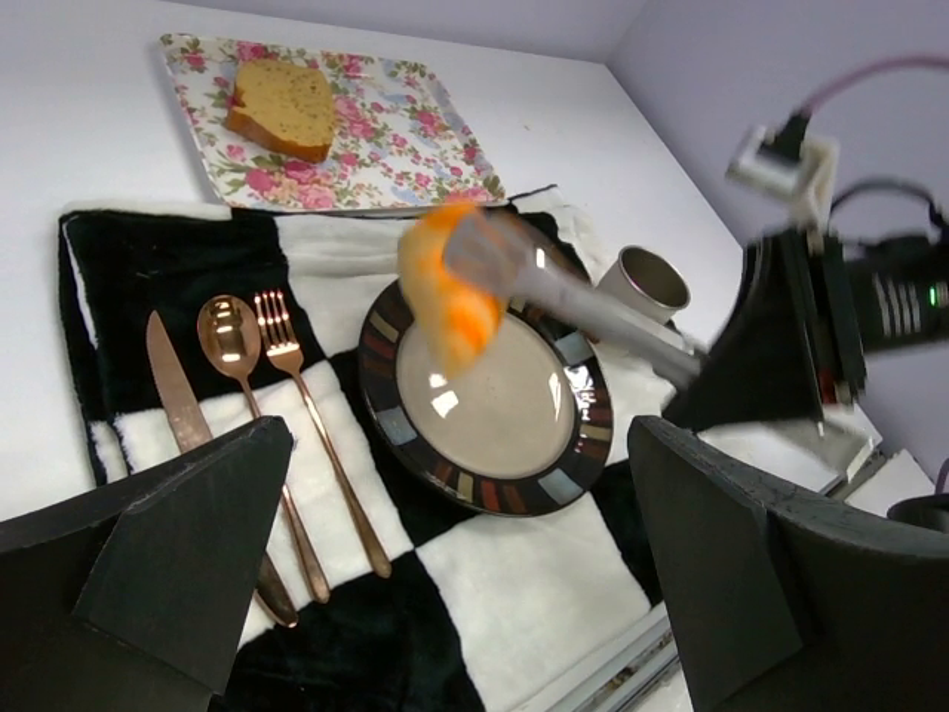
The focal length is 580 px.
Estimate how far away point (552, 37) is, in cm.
84.3
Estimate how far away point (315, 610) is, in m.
0.33
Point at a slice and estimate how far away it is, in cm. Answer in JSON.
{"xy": [282, 110], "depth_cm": 50.8}
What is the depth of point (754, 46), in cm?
77.1
